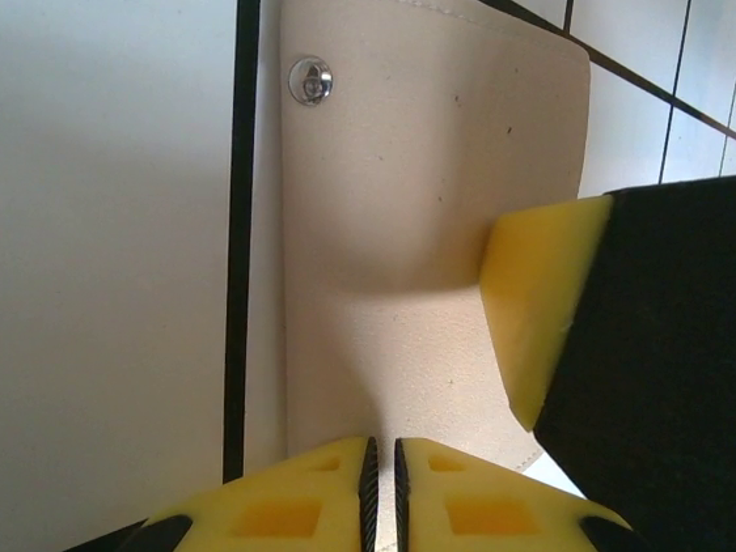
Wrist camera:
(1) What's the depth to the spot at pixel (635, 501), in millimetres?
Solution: 63
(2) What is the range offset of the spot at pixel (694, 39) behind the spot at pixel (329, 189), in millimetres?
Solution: 129
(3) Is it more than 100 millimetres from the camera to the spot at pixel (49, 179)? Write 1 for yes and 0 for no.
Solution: 0
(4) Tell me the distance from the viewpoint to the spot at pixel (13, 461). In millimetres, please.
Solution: 66
